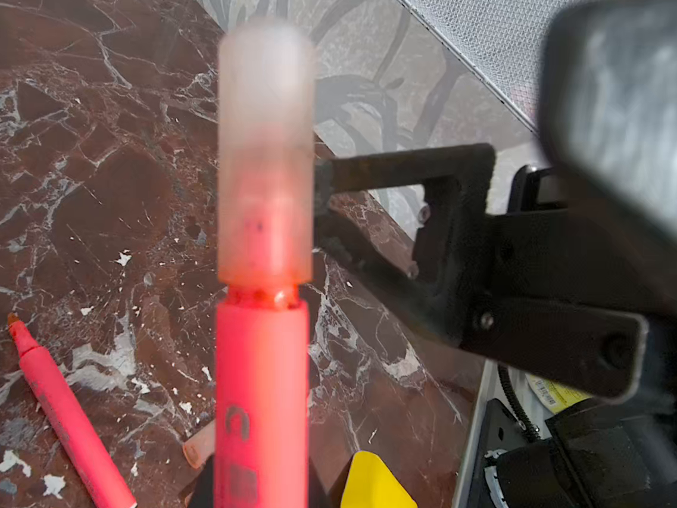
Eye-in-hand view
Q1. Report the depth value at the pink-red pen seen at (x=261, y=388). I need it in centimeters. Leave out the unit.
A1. 5.6

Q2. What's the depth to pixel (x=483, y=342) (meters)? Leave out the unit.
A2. 0.143

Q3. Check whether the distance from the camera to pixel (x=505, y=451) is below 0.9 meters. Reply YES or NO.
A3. YES

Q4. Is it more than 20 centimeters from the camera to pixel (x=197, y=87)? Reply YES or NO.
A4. YES

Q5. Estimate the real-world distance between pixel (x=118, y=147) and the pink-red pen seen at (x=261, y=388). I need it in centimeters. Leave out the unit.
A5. 34.9

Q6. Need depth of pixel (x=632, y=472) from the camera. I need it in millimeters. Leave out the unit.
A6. 314

